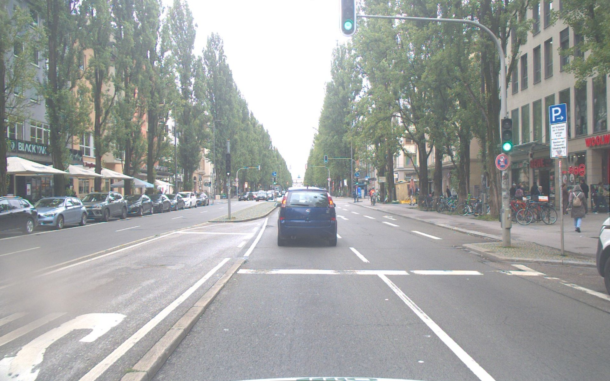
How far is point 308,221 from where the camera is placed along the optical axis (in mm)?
13588

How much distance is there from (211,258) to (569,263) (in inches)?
303

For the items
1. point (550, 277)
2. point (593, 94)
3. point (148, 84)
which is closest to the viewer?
point (550, 277)

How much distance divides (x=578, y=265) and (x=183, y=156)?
6714cm

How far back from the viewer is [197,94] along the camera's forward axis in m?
73.1

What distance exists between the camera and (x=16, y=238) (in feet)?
62.8

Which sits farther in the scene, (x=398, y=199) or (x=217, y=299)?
(x=398, y=199)

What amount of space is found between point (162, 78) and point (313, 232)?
153 ft

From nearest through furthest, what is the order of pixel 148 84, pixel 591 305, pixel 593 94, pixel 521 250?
pixel 591 305
pixel 521 250
pixel 593 94
pixel 148 84

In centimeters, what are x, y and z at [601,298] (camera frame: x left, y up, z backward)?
(-431, -156, -757)

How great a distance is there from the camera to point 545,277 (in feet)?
30.4

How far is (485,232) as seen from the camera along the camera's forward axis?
18.8m

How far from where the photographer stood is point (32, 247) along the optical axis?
15.5m

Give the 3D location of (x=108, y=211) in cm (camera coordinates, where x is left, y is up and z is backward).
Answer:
(1133, -131, -2884)

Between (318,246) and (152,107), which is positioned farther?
(152,107)

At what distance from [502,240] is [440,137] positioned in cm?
1791

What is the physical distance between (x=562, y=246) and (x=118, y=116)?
43.0m

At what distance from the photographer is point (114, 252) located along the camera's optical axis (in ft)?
40.2

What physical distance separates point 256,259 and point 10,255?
6973mm

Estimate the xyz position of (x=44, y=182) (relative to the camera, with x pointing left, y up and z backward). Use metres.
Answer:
(23.16, 0.39, -44.77)

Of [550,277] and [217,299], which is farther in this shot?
[550,277]

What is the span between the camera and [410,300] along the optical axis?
7180 millimetres

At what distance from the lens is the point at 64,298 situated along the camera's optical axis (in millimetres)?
6916
